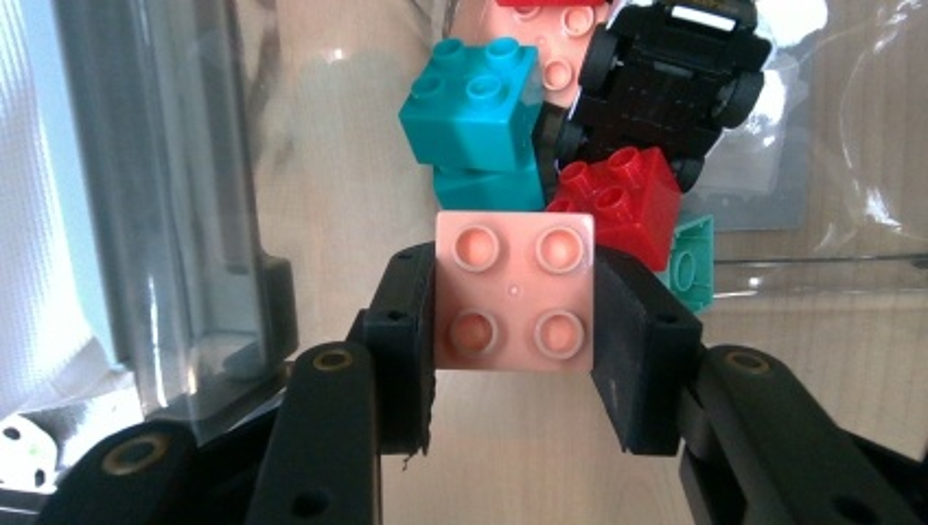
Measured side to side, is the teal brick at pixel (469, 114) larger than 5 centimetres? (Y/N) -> N
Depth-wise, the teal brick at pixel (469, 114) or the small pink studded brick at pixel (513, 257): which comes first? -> small pink studded brick
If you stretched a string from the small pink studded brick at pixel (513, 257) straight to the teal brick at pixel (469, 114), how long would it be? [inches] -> 1.7
